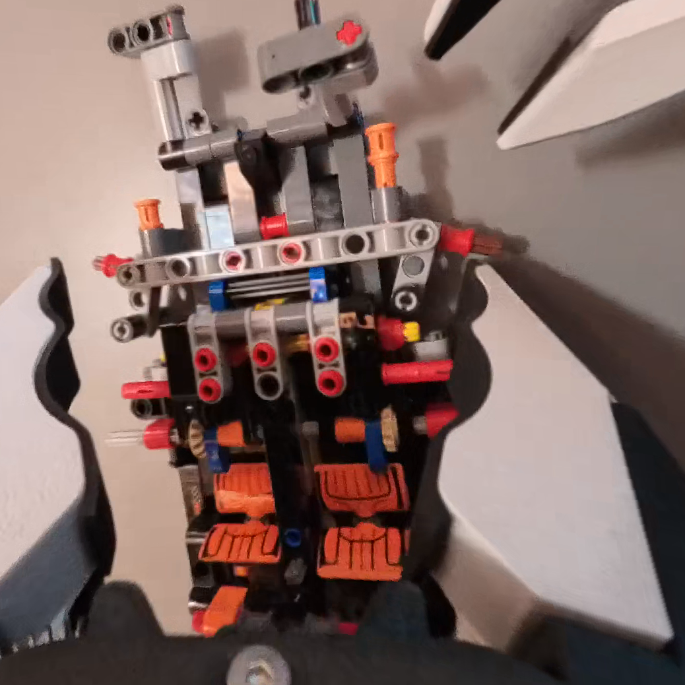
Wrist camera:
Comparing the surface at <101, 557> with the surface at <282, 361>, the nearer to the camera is the surface at <101, 557>.
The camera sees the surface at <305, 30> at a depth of 10.2 cm.
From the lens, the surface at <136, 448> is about 18.1 cm away.
